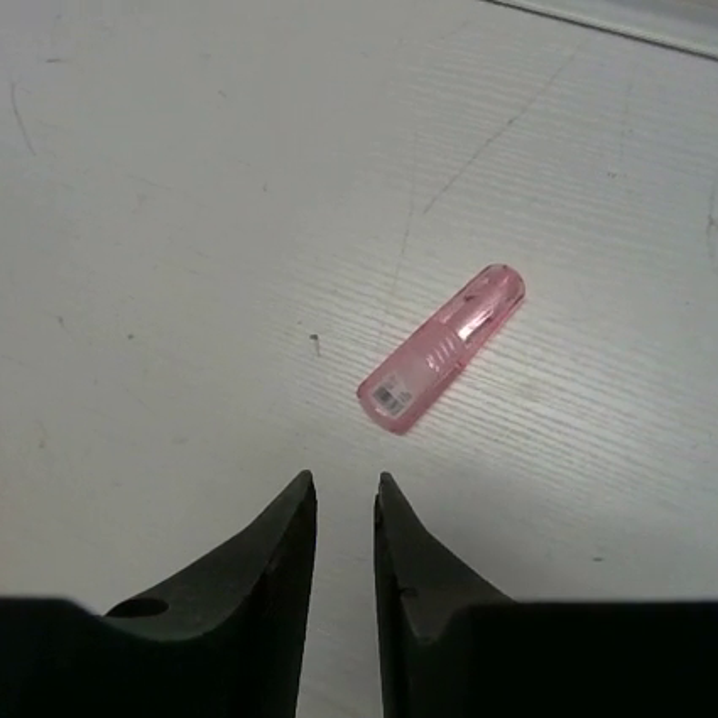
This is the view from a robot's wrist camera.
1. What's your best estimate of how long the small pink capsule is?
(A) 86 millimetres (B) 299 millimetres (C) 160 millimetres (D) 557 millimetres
(A)
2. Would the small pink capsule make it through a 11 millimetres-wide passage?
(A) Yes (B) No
(B)
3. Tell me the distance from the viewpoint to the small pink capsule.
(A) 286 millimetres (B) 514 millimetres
(A)
